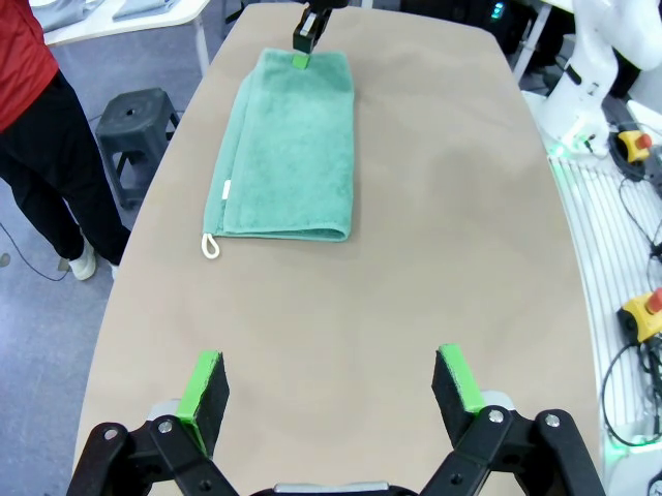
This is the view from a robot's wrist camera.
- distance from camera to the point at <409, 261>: 17.0 in
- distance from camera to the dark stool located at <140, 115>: 47.3 in
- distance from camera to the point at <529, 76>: 79.4 in
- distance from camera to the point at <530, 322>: 15.8 in
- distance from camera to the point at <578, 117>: 26.8 in
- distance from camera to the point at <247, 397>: 13.7 in
